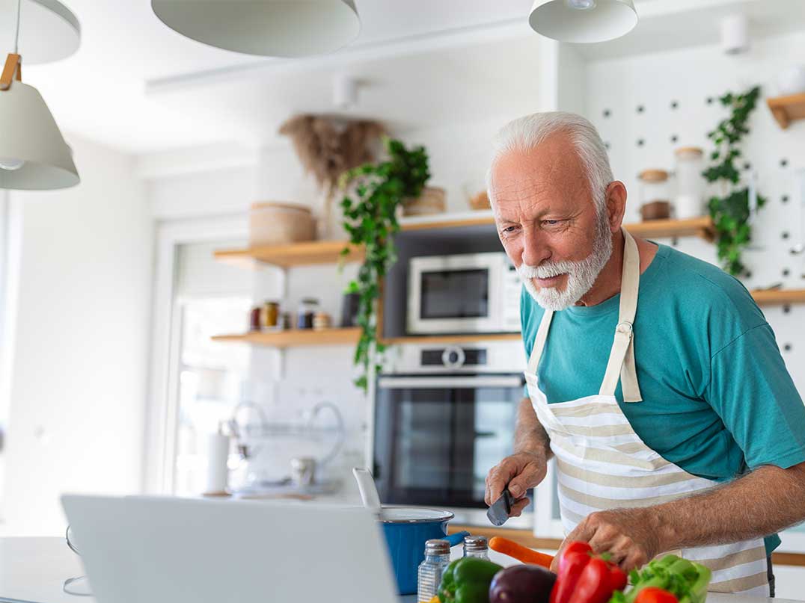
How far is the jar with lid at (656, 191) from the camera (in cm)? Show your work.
Edge pixels: (652, 168), (655, 221)
Actual size ≈ 18.3 cm
Apparent size = √((655 − 652)² + (221 − 168)²) = 53 px
Focal length ≈ 890 px
Depth = focal length × actual size ÷ apparent size = 890 × 18.3 ÷ 53 = 307.3 cm
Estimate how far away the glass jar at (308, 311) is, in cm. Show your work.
Edge pixels: (310, 297), (302, 329)
Actual size ≈ 14.7 cm
Apparent size = √((310 − 302)² + (329 − 297)²) = 33 px
Depth = focal length × actual size ÷ apparent size = 890 × 14.7 ÷ 33 = 396.5 cm
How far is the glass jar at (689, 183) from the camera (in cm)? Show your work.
Edge pixels: (688, 146), (688, 219)
Actual size ≈ 25.0 cm
Apparent size = 219 − 146 = 73 px
Depth = focal length × actual size ÷ apparent size = 890 × 25.0 ÷ 73 = 304.8 cm
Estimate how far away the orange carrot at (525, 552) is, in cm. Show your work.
Edge pixels: (488, 541), (551, 564)
Actual size ≈ 9.1 cm
Apparent size = √((551 − 488)² + (564 − 541)²) = 67 px
Depth = focal length × actual size ÷ apparent size = 890 × 9.1 ÷ 67 = 120.9 cm
